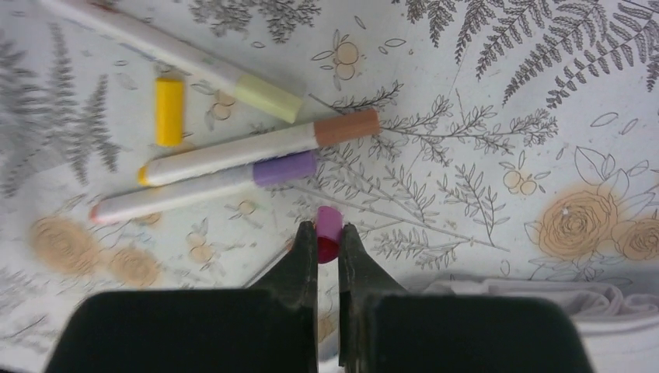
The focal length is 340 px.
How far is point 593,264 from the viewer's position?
191mm

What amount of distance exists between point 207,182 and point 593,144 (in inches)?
7.63

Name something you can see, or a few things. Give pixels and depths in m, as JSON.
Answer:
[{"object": "loose yellow cap", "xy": [169, 111], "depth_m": 0.158}, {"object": "pale yellow-green cap", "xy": [269, 97], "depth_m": 0.152}, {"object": "purple cap", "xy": [286, 169], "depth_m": 0.164}, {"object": "brown cap", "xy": [346, 128], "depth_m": 0.157}, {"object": "small pink cap", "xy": [328, 231], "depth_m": 0.129}]

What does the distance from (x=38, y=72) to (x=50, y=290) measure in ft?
0.43

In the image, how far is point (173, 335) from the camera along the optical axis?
3.2 centimetres

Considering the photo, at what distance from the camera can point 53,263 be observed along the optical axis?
0.20 m

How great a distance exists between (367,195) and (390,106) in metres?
0.05

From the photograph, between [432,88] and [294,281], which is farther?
[432,88]

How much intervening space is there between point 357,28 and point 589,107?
4.61 inches

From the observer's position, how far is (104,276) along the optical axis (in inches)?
7.92

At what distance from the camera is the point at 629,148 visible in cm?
16.7

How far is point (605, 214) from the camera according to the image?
7.07 inches

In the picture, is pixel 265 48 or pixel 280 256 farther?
pixel 280 256

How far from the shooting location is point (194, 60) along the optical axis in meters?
0.15

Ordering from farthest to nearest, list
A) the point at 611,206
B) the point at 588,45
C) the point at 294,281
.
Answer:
1. the point at 611,206
2. the point at 588,45
3. the point at 294,281

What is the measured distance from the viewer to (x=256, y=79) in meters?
0.15

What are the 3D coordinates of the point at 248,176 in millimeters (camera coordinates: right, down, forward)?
(-41, -7, 166)

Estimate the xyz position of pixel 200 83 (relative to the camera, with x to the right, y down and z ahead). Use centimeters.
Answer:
(-6.3, -5.1, 16.0)
